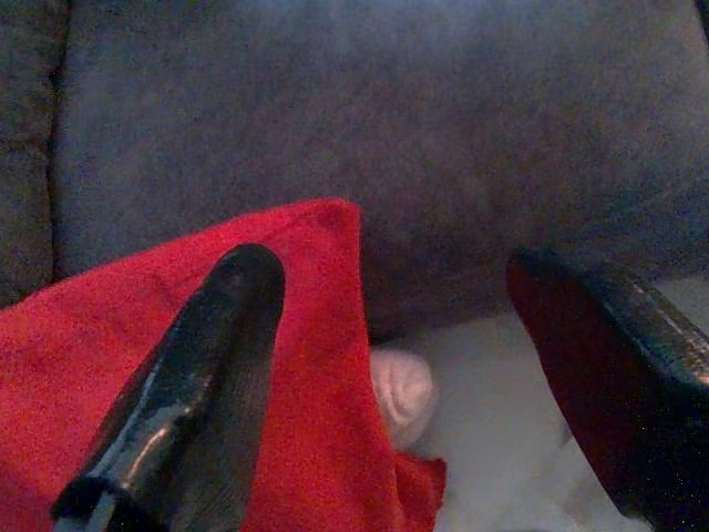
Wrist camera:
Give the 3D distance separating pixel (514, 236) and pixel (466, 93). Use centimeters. approx. 9.5 centimeters
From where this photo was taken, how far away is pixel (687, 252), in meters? approx. 0.316 meters
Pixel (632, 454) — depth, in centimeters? approx. 6.5 centimeters
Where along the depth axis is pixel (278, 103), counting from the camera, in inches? approx. 11.6 inches
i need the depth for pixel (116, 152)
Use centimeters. approx. 30.8 centimeters
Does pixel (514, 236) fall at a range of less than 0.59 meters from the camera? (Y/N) Y
